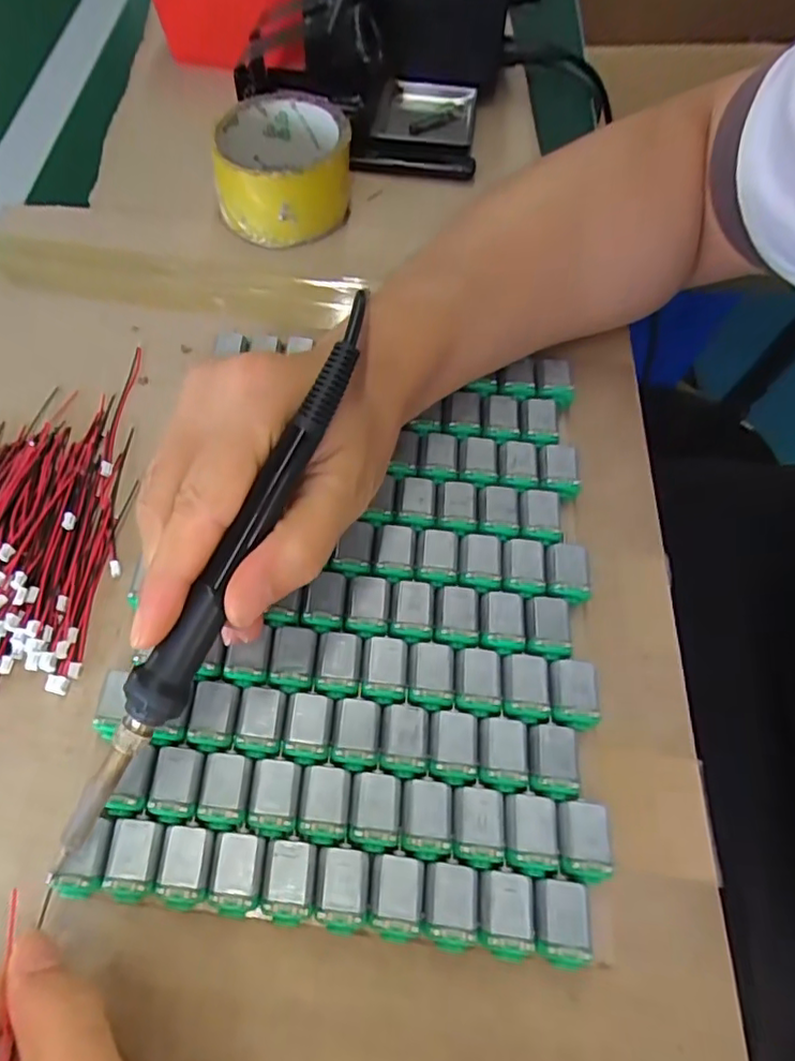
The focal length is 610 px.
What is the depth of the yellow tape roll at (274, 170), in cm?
38.2
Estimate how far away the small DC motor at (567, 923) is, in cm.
21.8
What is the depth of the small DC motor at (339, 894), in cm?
22.3
